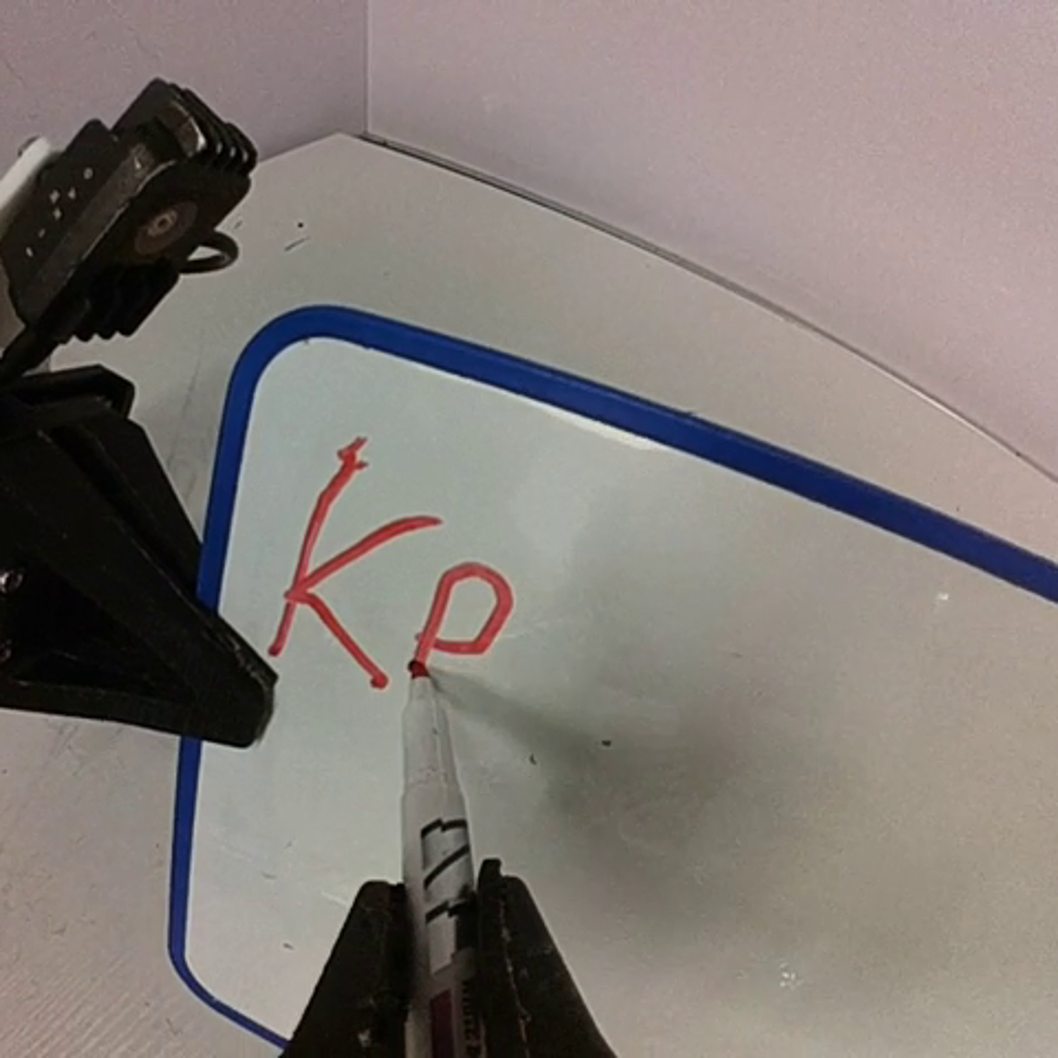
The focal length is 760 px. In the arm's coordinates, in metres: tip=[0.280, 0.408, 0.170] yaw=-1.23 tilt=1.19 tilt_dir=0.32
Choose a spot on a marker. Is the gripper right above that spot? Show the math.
Marker: at (441, 1030)
Going straight down, the gripper lands at: (455, 912)
Error right in the image ~ -0.002 m
Error up in the image ~ -0.017 m
Image right, in the arm's axes = (cos(yaw), sin(yaw)) = (cos(-1.23), sin(-1.23)) = (0.334, -0.942)
Image up, in the arm's axes = (-sin(yaw), cos(yaw)) = (0.942, 0.334)
Move = error right * image right + error up * image up = -0.002 * (0.334, -0.942) + (-0.017) * (0.942, 0.334) = (-0.017, -0.004) m
Target = tip + move = (0.280, 0.408) + (-0.017, -0.004) = (0.263, 0.404) m
Distance to move = sqrt((-0.017)**2 + (-0.004)**2) = 0.017 m
Lined up (within 0.02 m)? 0.017 < 0.02, so yes
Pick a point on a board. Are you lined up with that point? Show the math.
Board: at (810, 750)
Going straight down, the gripper lands at: (455, 912)
Error right in the image ~ 0.065 m
Error up in the image ~ 0.027 m
Image right, in the arm's axes = (cos(yaw), sin(yaw)) = (cos(-1.23), sin(-1.23)) = (0.334, -0.942)
Image up, in the arm's axes = (-sin(yaw), cos(yaw)) = (0.942, 0.334)
Move = error right * image right + error up * image up = 0.065 * (0.334, -0.942) + 0.027 * (0.942, 0.334) = (0.047, -0.052) m
Target = tip + move = (0.280, 0.408) + (0.047, -0.052) = (0.327, 0.356) m
Distance to move = sqrt(0.047**2 + (-0.052)**2) = 0.070 m
Lined up (within 0.02 m)? 0.070 >= 0.02, so no
